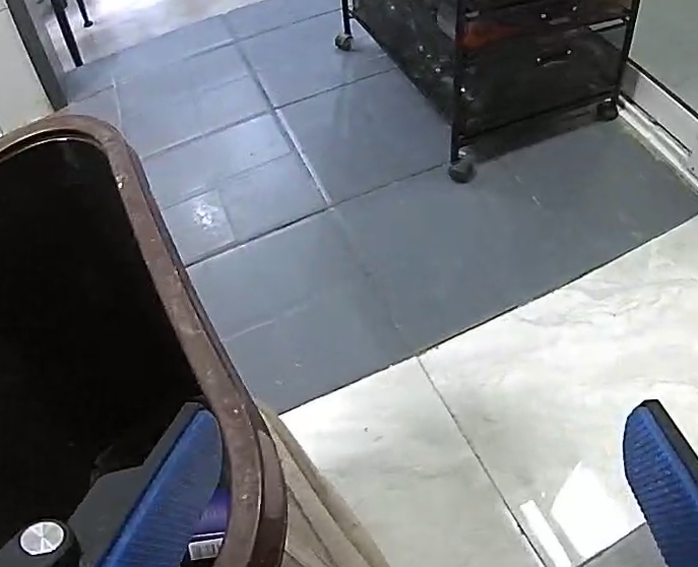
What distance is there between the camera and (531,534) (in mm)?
659

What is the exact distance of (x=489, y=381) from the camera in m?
0.78

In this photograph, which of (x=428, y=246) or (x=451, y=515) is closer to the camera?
(x=451, y=515)

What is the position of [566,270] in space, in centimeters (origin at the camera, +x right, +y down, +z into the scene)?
(31.3, -1.7, 86.7)

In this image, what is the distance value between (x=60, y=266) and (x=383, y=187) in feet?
2.22

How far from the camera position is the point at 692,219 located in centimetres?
89.3

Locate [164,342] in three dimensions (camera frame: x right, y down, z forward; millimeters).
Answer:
(-147, 48, 481)

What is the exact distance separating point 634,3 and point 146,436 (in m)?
0.92

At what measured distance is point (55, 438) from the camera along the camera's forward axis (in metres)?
0.48

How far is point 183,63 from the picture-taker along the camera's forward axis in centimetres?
131.7

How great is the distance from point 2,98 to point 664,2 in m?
1.55

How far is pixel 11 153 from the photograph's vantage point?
32.9 centimetres

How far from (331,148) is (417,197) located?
0.19 m

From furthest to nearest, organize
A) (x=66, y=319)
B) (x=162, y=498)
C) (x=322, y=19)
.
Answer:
(x=322, y=19)
(x=66, y=319)
(x=162, y=498)

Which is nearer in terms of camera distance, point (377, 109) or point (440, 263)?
point (440, 263)

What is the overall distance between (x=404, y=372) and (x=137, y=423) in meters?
0.38

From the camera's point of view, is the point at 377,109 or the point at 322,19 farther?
the point at 322,19

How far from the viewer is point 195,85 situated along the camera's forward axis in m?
1.25

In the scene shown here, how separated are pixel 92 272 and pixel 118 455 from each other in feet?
0.70

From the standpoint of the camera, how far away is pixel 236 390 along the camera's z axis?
21.4cm

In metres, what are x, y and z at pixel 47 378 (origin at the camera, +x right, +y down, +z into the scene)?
(-0.238, 0.075, 0.447)

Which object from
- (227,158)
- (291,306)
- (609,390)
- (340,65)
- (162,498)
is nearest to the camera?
(162,498)

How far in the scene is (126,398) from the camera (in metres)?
0.51
